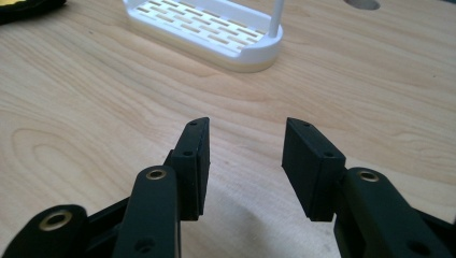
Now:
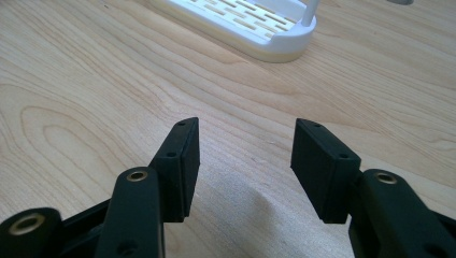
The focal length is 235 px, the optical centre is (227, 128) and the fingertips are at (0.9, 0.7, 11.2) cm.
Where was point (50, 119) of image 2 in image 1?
[39, 139]
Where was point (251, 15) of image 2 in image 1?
[224, 31]
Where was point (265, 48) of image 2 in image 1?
[238, 60]
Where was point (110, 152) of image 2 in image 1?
[94, 165]
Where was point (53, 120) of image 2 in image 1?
[41, 140]
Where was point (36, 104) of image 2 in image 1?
[26, 127]
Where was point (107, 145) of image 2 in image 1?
[91, 159]
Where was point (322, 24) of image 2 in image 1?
[292, 33]
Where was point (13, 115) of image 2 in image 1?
[5, 138]
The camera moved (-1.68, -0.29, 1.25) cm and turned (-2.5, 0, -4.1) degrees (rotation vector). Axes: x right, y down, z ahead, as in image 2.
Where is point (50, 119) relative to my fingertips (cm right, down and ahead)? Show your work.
In image 1: (39, 139)
Lens distortion: small
Corrected for the turn = (39, 139) rotated by (2.5, 0, 4.1) degrees = (39, 115)
Parallax in x = 39 − 50 = -11 px
Pixels from centre = 39 − 227 = -188 px
Depth = (focal length × move right − pixels from centre × move ahead) / parallax = (235 × (-1.68) − (-188) × 1.25) / (-11) = (-394.8 − (-235)) / (-11) = -159.8 / (-11) = 14.5 cm
Right of the camera ≈ -11.1 cm
Down from the camera ≈ -0.6 cm
Offset = (right, down, depth) − fingertips = (-11.1, -0.6, 14.5) − (0.9, 0.7, 11.2) = (-12.0, -1.3, 3.3) cm
Between the fingers? no
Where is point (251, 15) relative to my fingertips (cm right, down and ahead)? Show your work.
In image 1: (224, 31)
Lens distortion: small
Corrected for the turn = (224, 31) rotated by (2.5, 0, 4.1) degrees = (231, 19)
Parallax in x = 231 − 251 = -20 px
Pixels from centre = 231 − 227 = 4 px
Depth = (focal length × move right − pixels from centre × move ahead) / parallax = (235 × (-1.68) − 4 × 1.25) / (-20) = (-394.8 − 5) / (-20) = -399.8 / (-20) = 20.0 cm
Right of the camera = (x − centre x) × depth / focal length = (251 − 227) × 20.0 / 235 = 2.0 cm
Down from the camera = (y − centre y) × depth / focal length = (15 − 128) × 20.0 / 235 = -9.6 cm
Offset = (right, down, depth) − fingertips = (2.0, -9.6, 20.0) − (0.9, 0.7, 11.2) = (1.1, -10.3, 8.8) cm
Between the fingers? no
